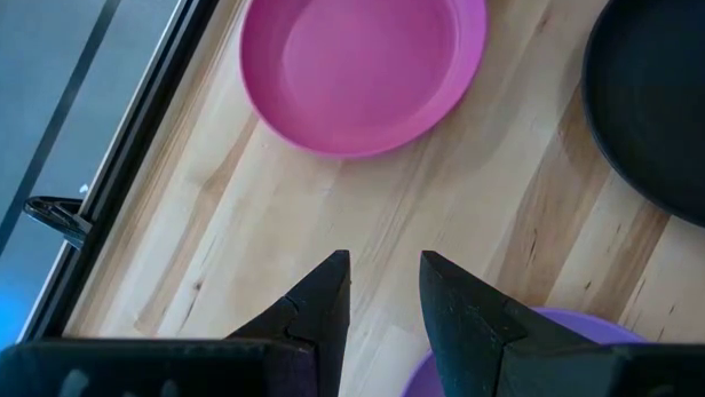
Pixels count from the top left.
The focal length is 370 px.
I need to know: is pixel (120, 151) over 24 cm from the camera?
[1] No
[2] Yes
2
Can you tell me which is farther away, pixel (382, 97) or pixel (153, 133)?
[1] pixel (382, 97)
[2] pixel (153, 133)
2
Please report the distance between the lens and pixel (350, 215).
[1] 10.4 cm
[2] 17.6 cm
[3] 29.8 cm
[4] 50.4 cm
3
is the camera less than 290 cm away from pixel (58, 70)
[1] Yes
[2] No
1
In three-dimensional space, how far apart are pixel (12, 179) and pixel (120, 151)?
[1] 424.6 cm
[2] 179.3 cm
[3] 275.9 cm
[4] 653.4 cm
2
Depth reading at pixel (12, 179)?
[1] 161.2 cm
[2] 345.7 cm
1
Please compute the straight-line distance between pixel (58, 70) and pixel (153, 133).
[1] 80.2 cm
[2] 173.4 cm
2
